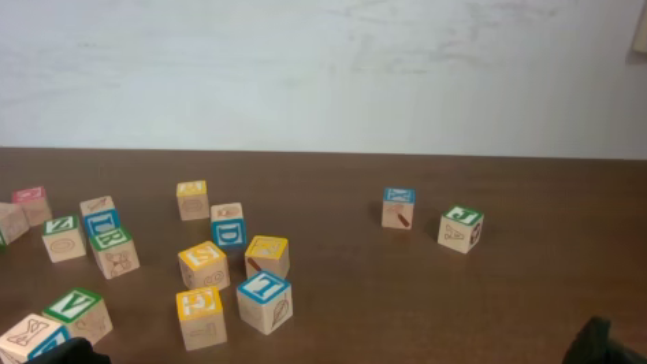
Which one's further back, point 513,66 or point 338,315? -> point 513,66
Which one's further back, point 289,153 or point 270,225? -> point 289,153
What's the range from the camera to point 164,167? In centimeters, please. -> 59.2
